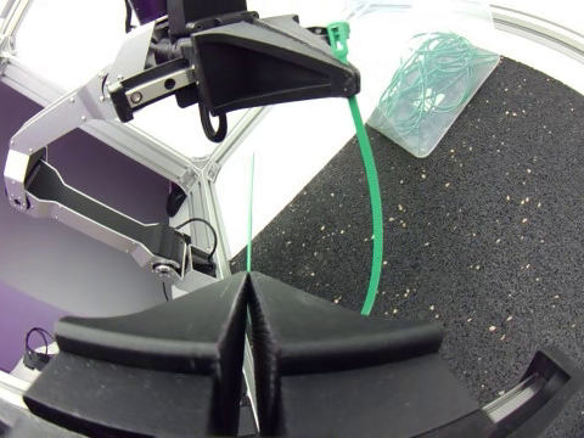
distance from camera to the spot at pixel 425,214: 29.9 cm
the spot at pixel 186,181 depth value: 76.1 cm
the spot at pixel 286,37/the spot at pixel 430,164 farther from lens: the spot at pixel 430,164
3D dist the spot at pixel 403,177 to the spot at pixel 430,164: 4.0 cm
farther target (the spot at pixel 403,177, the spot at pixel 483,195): the spot at pixel 403,177
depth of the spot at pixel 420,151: 31.8 cm
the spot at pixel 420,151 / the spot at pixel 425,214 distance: 8.1 cm
